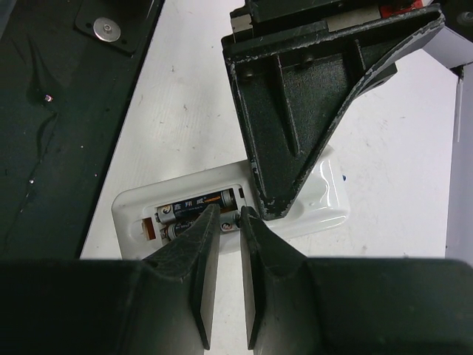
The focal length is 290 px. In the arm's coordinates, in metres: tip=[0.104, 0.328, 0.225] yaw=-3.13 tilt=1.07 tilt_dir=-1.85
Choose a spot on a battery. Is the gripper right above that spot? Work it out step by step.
Battery: pixel (188, 208)
Where the gripper would land: (223, 213)
Gap right in the picture ≈ -0.016 m
Gap up in the picture ≈ 0.002 m
Picture right, in the arm's axes = (cos(yaw), sin(yaw)) = (cos(-3.13), sin(-3.13)) = (-1.000, -0.012)
Picture up, in the arm's axes = (-sin(yaw), cos(yaw)) = (0.012, -1.000)
Move = gap right × picture right + gap up × picture up = -0.016 × (-1.000, -0.012) + 0.002 × (0.012, -1.000) = (0.016, -0.002) m
Goal = tip + move = (0.104, 0.328) + (0.016, -0.002) = (0.120, 0.326) m
Distance to move = √(0.016² + (-0.002)²) = 0.016 m
Lined up (within 0.02 m)? 0.016 < 0.02, so yes
